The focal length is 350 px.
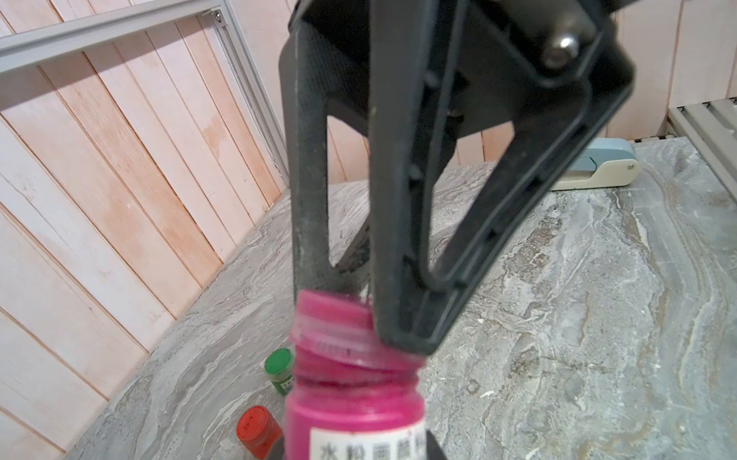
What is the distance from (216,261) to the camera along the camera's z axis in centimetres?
64.0

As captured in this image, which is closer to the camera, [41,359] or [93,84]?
[41,359]

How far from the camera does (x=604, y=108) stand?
8.3cm

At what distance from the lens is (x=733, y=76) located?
53.8 centimetres

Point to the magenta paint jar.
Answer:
(352,414)

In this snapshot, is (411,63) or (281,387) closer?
(411,63)

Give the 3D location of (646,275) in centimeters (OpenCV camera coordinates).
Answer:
(27.4, 4.3, 36.1)

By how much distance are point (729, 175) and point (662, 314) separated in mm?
231

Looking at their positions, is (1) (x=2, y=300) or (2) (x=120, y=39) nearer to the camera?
(1) (x=2, y=300)

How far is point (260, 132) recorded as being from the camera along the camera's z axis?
76.3 centimetres

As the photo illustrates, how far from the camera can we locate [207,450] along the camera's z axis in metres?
0.35

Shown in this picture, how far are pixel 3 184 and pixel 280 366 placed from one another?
375 millimetres

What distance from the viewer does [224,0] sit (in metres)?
0.65

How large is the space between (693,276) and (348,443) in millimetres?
417

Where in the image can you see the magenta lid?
(332, 319)

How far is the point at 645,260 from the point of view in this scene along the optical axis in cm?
37.7

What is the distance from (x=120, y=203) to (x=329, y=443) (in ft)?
1.85

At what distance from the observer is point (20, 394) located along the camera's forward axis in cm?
38.3

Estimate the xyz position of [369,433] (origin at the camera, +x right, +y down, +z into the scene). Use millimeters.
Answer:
(0, 36, 66)
